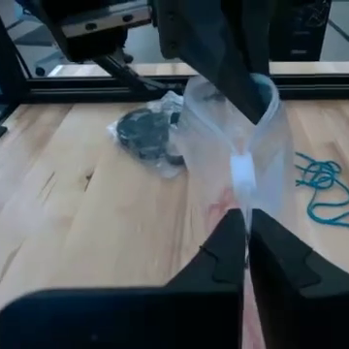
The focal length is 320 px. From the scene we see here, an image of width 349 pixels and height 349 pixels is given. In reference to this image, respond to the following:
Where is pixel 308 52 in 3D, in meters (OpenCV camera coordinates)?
(0.875, -0.797, 1.937)

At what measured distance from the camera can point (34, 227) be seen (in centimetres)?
37.2

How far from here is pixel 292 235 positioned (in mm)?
79

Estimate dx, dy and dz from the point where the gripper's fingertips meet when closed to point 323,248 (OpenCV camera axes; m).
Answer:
(0.128, 0.059, 0.200)

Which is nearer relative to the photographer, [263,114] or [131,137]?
[263,114]

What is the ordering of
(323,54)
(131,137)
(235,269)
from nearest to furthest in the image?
(235,269) < (131,137) < (323,54)

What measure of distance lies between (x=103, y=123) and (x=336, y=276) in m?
0.510

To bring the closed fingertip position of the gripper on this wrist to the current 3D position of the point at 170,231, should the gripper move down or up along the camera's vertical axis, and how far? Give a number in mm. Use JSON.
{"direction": "down", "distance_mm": 44}

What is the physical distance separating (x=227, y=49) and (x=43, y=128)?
0.447 metres

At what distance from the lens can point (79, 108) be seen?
580 mm

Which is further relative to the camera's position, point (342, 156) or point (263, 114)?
point (342, 156)

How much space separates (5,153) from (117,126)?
0.162m

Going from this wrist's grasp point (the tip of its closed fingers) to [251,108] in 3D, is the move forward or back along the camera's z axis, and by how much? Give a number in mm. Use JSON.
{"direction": "forward", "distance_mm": 55}

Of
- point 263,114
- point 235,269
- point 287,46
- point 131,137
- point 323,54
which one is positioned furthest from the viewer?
point 323,54

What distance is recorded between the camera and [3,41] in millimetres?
550

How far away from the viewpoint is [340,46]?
2726 mm

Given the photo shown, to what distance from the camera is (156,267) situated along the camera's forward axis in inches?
12.32

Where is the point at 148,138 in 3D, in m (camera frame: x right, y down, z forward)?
(-0.035, -0.053, 0.467)

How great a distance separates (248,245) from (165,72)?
636mm

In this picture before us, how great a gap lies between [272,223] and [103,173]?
14.47 inches

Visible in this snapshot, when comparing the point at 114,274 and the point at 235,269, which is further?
the point at 114,274

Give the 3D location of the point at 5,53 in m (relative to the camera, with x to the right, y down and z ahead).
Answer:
(-0.274, -0.199, 0.558)

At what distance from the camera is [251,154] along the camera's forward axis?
14.3 centimetres

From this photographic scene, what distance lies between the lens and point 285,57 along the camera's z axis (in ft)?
6.498

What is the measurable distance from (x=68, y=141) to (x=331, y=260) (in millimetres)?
401

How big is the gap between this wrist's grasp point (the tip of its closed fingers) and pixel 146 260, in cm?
23.2

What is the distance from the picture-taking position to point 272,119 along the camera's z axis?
152mm
